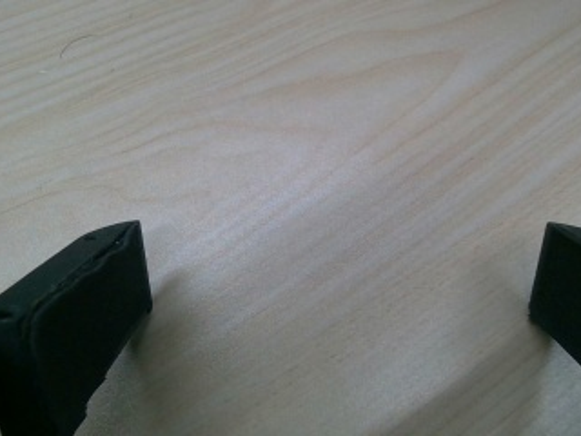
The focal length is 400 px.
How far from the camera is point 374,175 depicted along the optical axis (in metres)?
0.111

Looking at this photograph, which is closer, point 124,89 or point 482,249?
point 482,249

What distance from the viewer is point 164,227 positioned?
0.349ft

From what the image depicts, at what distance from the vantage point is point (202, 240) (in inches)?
4.11

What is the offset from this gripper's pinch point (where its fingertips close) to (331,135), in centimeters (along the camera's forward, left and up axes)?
(0.5, 0.1, 3.2)

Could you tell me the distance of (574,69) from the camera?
0.414 ft

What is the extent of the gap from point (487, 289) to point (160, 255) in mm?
83

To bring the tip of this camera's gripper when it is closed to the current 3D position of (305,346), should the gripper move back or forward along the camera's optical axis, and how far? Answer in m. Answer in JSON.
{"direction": "back", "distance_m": 0.022}

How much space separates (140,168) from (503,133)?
108 mm

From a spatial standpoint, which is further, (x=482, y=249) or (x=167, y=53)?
(x=167, y=53)

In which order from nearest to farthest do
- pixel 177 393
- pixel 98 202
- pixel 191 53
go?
pixel 177 393 → pixel 98 202 → pixel 191 53

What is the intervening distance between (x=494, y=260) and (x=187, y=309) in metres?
0.078

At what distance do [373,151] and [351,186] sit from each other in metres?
0.014

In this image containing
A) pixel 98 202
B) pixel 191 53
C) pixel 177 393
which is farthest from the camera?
pixel 191 53

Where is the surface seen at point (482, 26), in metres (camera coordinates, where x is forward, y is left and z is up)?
(0.137, -0.068, 0.068)

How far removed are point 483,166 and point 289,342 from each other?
7.3cm

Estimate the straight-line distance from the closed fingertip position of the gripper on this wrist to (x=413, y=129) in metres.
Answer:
0.041

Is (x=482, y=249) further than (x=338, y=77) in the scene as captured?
No

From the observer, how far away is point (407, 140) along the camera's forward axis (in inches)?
4.57

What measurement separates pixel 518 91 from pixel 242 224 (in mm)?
97

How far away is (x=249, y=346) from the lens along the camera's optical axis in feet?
0.301

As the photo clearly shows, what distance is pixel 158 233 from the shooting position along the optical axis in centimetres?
10.6

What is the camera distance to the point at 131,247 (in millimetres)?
80

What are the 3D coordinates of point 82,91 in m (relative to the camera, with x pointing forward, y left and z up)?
(0.130, 0.067, 0.041)

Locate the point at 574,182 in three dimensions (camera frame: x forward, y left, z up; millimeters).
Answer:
(107, -80, 10)

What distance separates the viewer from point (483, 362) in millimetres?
88

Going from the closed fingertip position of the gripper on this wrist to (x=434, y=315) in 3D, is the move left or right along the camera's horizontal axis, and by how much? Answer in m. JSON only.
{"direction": "right", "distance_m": 0.021}
